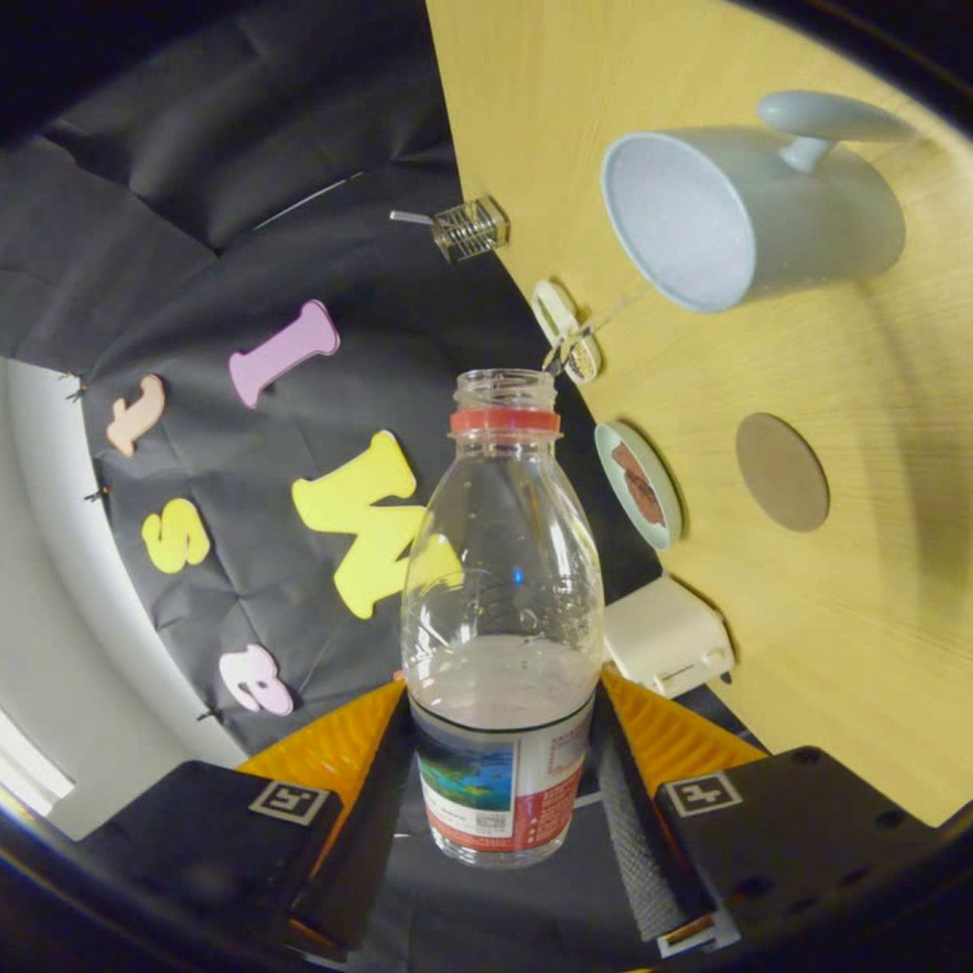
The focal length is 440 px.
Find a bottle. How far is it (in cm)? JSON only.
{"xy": [504, 589], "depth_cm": 10.6}
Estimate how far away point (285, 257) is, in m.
0.822
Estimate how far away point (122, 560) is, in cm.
103.9
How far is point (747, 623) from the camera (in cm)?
49.5
